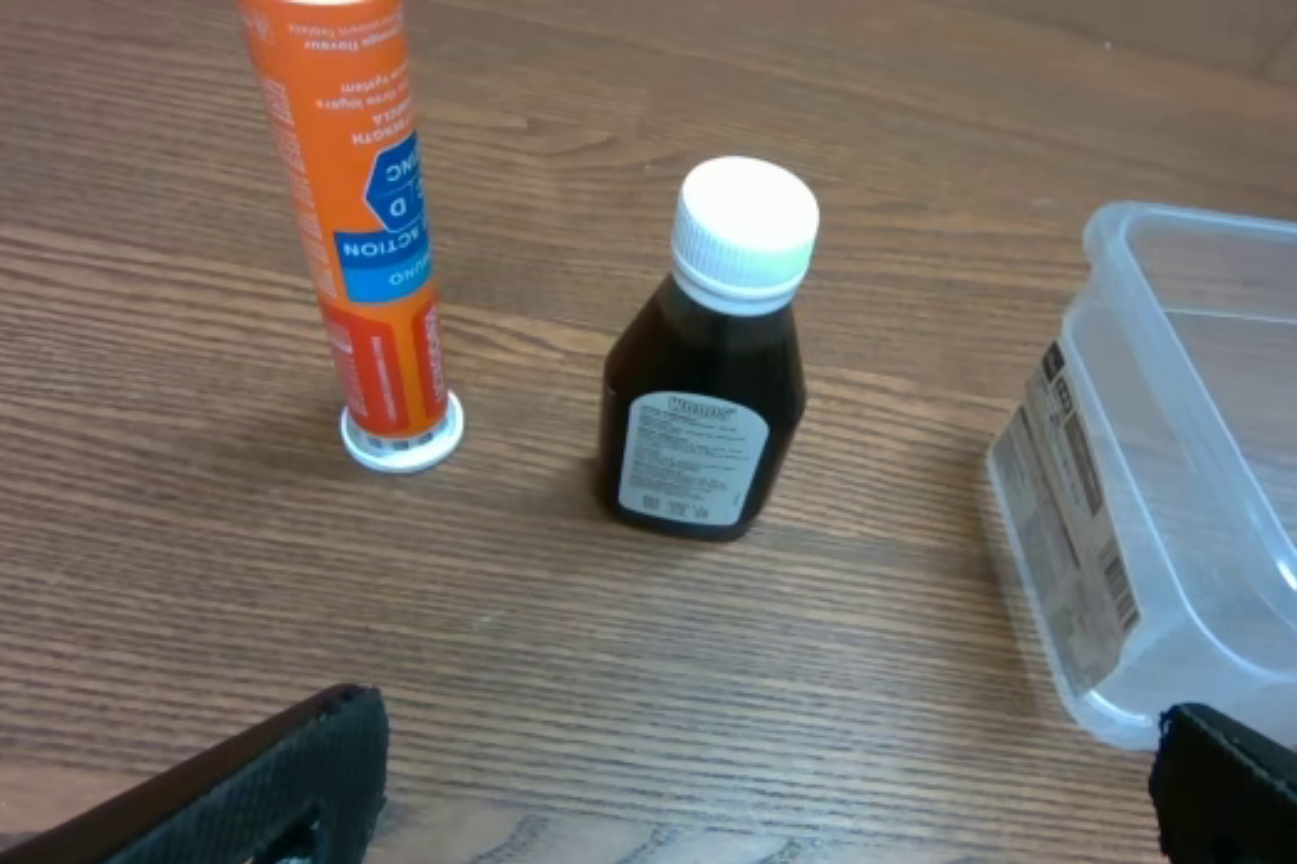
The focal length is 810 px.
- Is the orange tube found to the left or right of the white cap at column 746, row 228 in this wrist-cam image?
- left
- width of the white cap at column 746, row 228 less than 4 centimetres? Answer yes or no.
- yes
